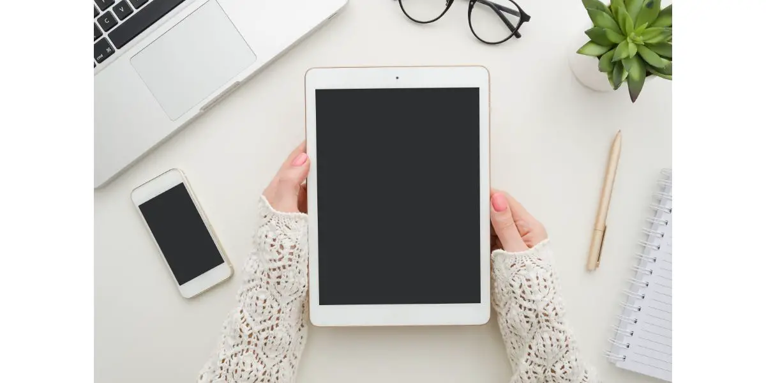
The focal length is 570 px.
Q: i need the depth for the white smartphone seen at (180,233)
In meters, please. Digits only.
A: 0.571
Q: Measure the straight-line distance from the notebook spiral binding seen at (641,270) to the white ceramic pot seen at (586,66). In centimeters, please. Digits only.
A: 21.0
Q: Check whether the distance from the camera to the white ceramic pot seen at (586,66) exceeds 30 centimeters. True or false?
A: true
